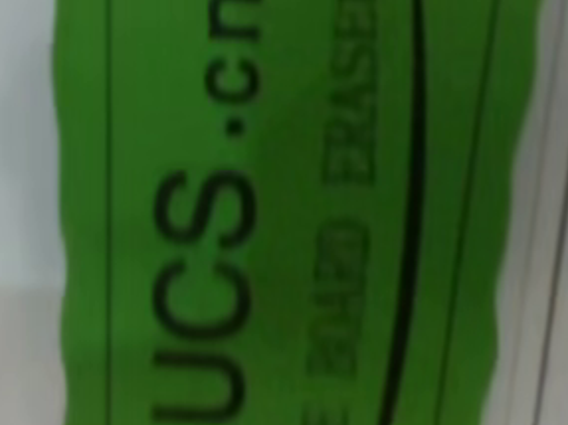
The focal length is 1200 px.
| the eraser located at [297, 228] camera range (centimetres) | 17 |
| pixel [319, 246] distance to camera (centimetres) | 17 |
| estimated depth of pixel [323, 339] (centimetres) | 18 |
